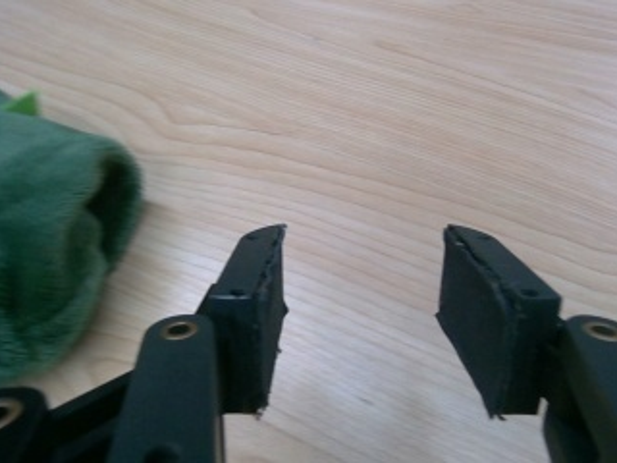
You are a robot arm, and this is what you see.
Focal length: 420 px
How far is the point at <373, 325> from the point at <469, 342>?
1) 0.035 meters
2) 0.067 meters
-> 2
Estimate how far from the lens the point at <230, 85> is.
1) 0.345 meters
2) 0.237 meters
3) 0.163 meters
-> 2
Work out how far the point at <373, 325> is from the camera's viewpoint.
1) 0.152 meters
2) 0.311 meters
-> 1
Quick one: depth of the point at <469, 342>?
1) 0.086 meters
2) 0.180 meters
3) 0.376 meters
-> 1
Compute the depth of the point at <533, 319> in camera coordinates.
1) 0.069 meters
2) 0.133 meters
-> 1
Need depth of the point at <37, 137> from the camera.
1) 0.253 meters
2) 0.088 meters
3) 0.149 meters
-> 3
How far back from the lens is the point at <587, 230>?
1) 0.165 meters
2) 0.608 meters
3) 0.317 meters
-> 1
